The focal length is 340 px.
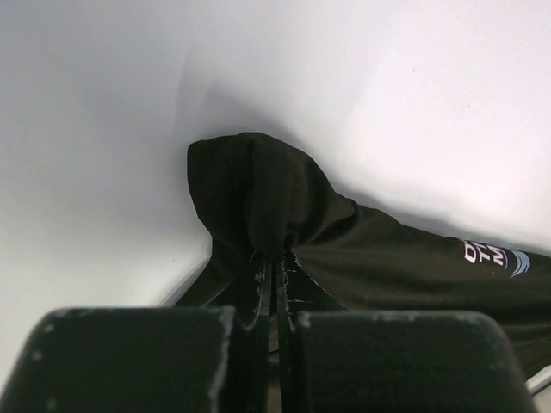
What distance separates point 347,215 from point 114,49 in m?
0.10

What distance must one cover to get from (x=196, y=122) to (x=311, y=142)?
44mm

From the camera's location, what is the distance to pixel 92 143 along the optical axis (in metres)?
0.10

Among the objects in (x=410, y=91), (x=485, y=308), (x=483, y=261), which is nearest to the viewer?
(x=410, y=91)

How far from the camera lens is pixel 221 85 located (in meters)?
0.10

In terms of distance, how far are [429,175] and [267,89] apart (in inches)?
3.74

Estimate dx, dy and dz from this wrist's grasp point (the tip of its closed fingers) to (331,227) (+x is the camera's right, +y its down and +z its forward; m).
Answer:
(0.026, -0.010, 0.001)

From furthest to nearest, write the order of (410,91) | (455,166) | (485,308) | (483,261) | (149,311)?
(485,308), (483,261), (455,166), (410,91), (149,311)

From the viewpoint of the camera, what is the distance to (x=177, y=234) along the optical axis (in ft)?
0.44

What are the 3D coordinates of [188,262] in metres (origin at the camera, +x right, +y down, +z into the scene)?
(-0.039, 0.023, 0.145)

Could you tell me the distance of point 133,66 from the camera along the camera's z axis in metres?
0.09

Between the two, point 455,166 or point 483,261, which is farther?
point 483,261

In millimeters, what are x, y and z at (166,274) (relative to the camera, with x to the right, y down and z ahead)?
(-49, 29, 146)

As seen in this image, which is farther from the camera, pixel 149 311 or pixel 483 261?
pixel 483 261

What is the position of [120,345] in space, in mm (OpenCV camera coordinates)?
(-15, 13, 33)

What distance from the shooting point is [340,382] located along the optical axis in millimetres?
30

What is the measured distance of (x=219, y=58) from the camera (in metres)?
0.10

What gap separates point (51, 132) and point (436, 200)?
6.66 inches

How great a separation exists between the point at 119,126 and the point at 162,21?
33 mm

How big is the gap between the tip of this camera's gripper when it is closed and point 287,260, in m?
0.03

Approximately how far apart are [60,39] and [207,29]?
0.04 meters

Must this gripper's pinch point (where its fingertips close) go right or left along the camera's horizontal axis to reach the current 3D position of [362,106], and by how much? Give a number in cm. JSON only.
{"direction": "right", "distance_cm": 3.4}

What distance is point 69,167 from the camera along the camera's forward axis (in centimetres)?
10.5

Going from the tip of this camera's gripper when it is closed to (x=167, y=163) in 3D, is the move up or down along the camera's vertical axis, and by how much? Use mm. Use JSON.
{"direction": "up", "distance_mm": 34}

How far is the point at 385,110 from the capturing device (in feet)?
0.43

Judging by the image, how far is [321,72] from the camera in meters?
0.11

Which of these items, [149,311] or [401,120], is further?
[401,120]
